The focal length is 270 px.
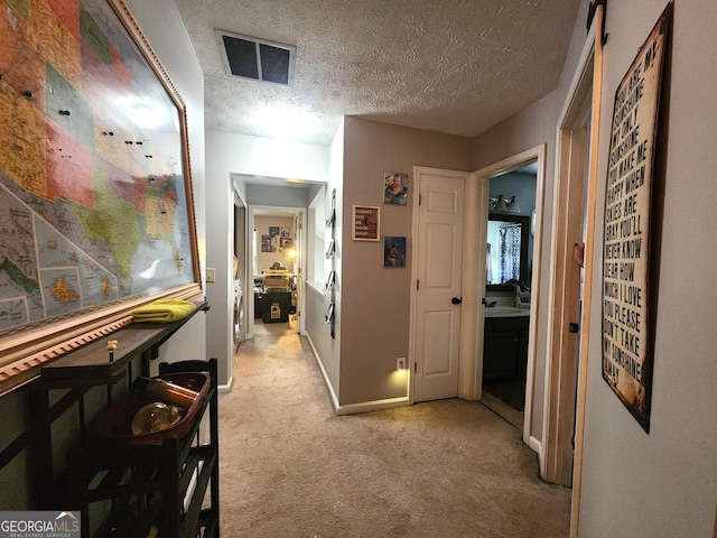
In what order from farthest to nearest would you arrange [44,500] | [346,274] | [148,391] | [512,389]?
[512,389], [346,274], [148,391], [44,500]

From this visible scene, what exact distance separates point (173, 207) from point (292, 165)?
173 centimetres

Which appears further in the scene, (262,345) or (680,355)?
(262,345)

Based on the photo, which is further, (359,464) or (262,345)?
(262,345)

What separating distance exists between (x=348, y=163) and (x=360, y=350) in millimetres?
1560

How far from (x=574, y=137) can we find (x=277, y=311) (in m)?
4.82

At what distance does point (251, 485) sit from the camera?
1547mm

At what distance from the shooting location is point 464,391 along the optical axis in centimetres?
253

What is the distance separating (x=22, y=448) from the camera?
51 cm

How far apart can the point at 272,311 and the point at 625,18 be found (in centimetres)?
520

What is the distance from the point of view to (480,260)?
2480mm

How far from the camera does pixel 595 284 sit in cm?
88

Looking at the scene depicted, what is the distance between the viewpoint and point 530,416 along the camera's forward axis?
1875mm

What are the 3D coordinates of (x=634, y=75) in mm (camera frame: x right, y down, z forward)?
(665, -465, 644)

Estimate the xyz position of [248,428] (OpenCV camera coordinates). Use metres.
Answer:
(-0.85, 1.22, 2.05)

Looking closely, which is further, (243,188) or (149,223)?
(243,188)

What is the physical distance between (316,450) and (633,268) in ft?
6.47

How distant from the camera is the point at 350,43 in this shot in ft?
4.65

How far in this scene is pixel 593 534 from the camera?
823 mm

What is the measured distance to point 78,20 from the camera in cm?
60

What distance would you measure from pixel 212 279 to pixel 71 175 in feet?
6.98

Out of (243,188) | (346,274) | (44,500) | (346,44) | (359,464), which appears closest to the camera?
(44,500)

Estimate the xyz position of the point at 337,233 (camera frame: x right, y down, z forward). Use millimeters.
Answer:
(-182, -310, 2346)
